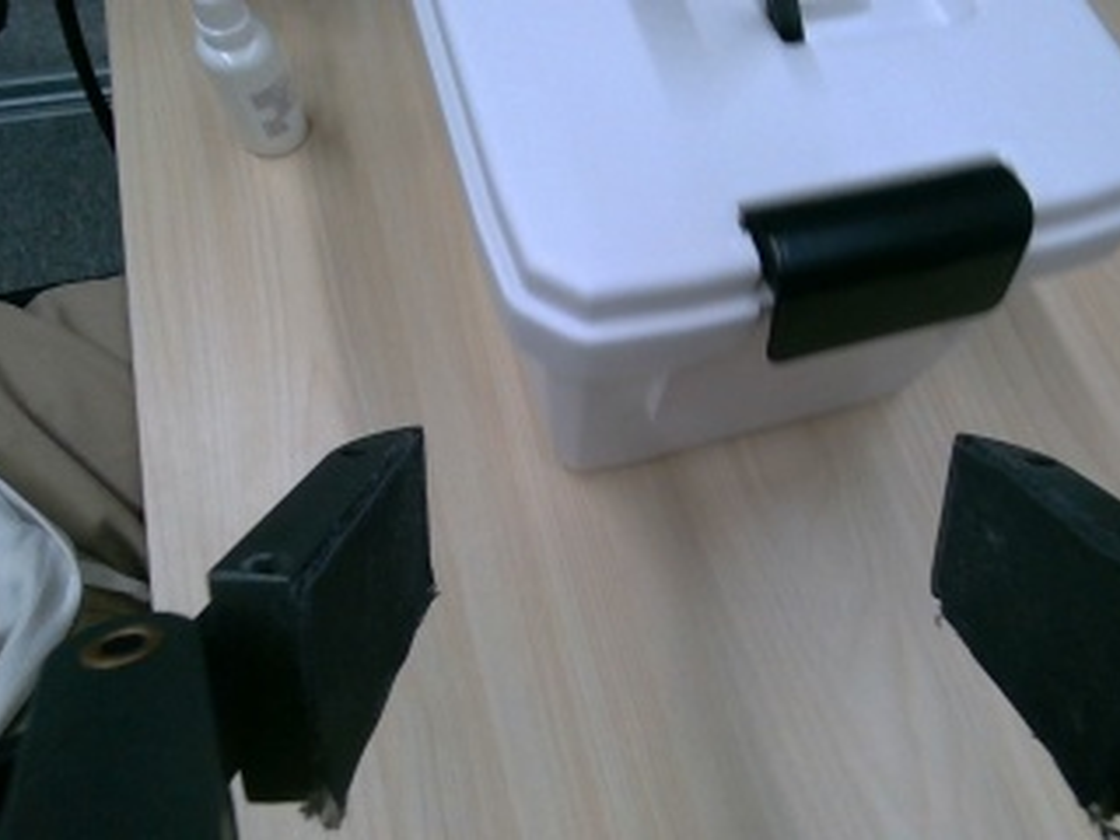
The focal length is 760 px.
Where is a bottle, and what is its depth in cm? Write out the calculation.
Location: (250, 82)
Endpoints: (219, 88), (286, 56)
Size in pixels = √((286 − 219)² + (88 − 56)²) = 74 px
True size ≈ 2.9 cm
Depth = focal length × true size ÷ size in pixels = 760 × 2.9 ÷ 74 = 29.8 cm
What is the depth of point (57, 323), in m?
0.388
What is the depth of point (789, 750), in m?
0.267
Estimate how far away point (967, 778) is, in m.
0.267
